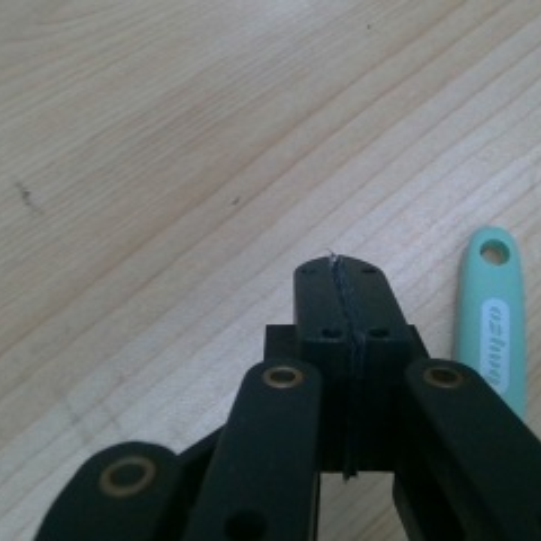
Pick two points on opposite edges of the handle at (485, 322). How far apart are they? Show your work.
Actual size ≈ 1.7 cm
Edges: (456, 322), (524, 322)
Size in the image = 524 - 456 = 68 px
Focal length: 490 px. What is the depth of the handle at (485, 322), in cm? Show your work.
Distance from the camera = focal length · actual size / size in the image = 490 · 1.7 / 68 = 12.2 cm
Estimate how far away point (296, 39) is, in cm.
17.4
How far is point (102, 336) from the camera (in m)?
0.143
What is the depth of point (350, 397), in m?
0.081
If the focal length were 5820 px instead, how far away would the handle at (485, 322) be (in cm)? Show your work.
Distance from the camera = focal length · actual size / size in the image = 5820 · 1.7 / 68 = 145.5 cm
